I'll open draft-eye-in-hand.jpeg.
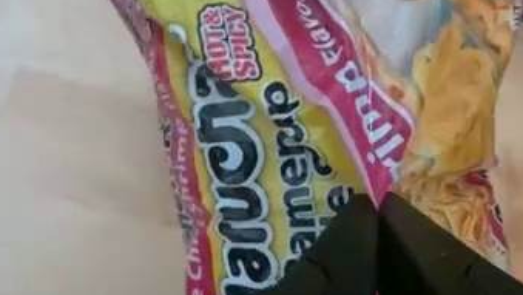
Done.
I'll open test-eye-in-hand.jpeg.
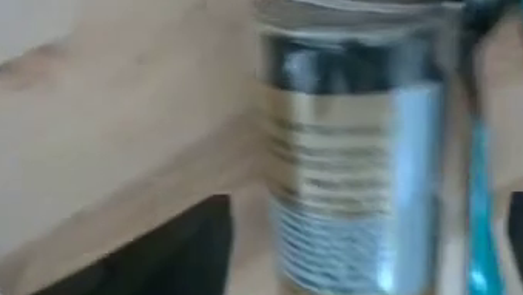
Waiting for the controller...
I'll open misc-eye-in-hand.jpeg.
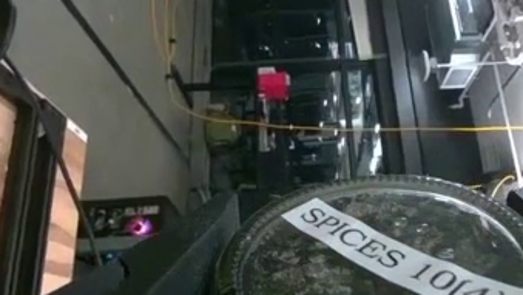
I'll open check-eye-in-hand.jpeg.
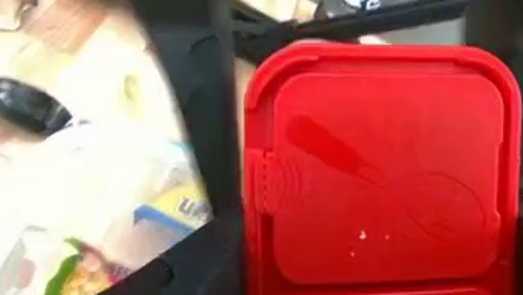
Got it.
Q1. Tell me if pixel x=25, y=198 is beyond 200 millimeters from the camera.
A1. yes

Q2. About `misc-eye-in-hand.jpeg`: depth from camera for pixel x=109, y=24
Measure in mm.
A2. Around 3417 millimeters.

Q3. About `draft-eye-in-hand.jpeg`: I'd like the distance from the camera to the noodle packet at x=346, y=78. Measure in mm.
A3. Depth: 108 millimeters.

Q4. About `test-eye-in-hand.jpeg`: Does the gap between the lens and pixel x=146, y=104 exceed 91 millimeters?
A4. yes

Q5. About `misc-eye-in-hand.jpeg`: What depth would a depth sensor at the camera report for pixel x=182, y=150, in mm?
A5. Estimated at 5040 millimeters.

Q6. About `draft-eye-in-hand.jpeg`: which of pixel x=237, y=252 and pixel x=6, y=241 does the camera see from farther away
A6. The farther one is pixel x=6, y=241.

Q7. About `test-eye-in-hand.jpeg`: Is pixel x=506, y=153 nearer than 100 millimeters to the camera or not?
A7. no

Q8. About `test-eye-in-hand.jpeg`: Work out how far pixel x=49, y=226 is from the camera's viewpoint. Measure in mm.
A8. Roughly 198 millimeters from the viewpoint.

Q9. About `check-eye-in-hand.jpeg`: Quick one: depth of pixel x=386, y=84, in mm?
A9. Around 82 millimeters.

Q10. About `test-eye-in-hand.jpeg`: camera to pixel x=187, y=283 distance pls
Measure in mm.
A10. 83 millimeters, roughly.

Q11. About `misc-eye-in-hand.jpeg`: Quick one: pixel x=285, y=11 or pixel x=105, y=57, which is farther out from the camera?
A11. Pixel x=285, y=11 sits farther back.

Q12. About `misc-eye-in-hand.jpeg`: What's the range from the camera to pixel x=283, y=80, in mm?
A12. 4882 millimeters.

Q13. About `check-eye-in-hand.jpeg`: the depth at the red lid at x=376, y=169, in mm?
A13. 84 millimeters.

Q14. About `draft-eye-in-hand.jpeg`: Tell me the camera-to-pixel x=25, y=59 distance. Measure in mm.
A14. I'd estimate 198 millimeters.

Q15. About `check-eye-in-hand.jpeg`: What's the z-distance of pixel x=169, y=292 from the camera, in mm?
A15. It's roughly 67 millimeters from the lens.

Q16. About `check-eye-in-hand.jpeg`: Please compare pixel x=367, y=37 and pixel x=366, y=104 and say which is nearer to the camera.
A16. Pretty sure it's pixel x=366, y=104.

